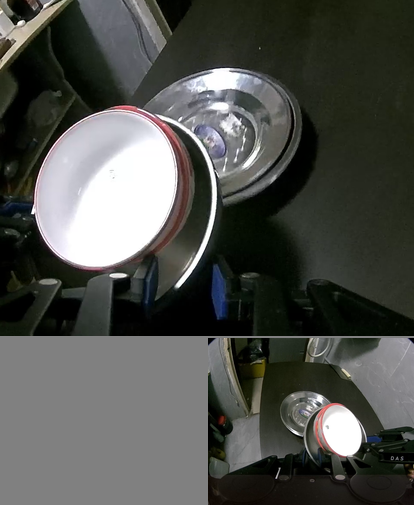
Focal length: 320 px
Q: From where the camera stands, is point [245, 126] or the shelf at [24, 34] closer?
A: point [245, 126]
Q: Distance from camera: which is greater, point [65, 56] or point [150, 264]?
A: point [65, 56]
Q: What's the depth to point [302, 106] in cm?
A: 31.5
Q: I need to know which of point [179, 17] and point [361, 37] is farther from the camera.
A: point [179, 17]
